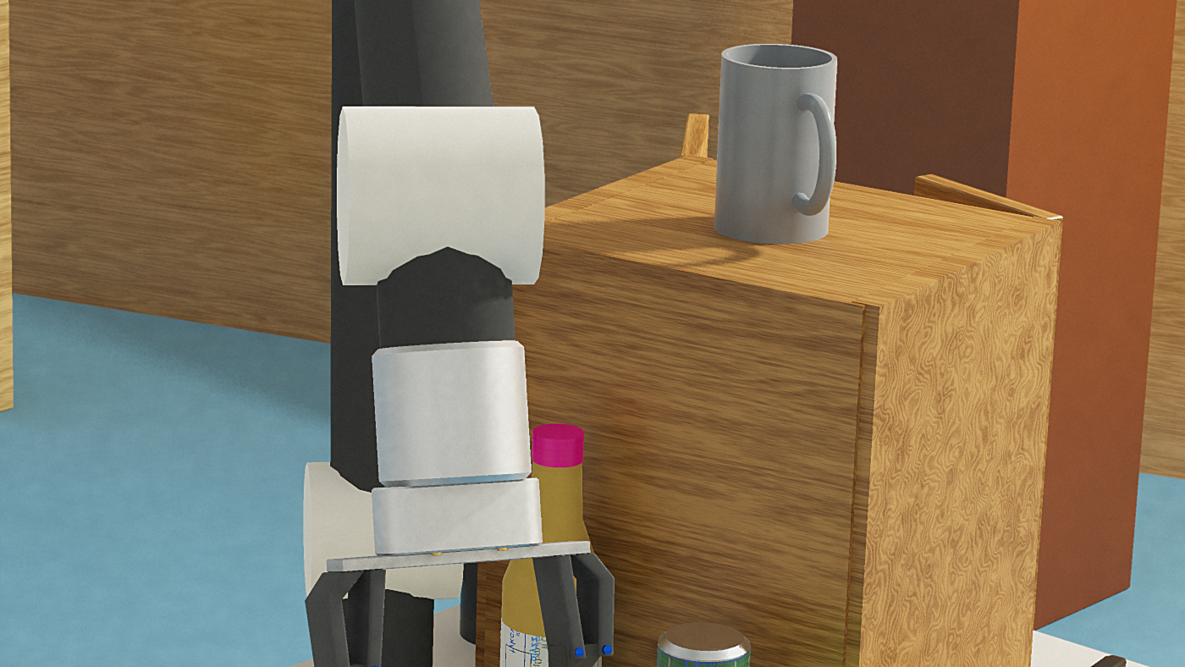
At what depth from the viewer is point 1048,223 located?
2.27 metres

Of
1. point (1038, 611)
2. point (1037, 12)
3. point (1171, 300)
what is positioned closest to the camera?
point (1037, 12)

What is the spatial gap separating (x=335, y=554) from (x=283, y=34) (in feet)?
11.25

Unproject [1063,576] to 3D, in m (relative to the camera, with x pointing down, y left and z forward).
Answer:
(0.301, -0.583, 4.608)

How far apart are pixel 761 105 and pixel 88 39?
3628 millimetres

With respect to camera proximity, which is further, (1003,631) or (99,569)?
(99,569)

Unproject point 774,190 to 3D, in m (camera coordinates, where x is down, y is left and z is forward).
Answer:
(-0.084, -0.107, 2.192)

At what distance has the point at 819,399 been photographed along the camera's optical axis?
6.921ft

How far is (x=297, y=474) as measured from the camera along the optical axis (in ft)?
16.62

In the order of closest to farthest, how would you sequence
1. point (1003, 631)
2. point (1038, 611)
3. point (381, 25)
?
point (381, 25)
point (1003, 631)
point (1038, 611)

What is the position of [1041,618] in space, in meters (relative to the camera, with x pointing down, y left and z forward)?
(0.351, -0.553, 4.589)

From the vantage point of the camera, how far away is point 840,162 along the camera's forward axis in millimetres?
4476

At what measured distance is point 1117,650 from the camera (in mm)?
4537

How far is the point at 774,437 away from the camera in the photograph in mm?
2132

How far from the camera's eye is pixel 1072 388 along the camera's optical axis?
14.861 ft

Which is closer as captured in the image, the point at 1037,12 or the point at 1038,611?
the point at 1037,12

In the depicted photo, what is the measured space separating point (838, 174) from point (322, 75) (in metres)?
1.29

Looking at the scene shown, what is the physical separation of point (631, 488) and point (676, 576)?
0.191 ft

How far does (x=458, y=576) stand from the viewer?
220.4 centimetres

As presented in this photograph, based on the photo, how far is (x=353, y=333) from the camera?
218.6cm

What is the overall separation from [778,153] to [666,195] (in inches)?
5.27

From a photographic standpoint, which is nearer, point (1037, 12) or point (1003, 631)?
point (1003, 631)

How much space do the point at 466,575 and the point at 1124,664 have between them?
437 mm
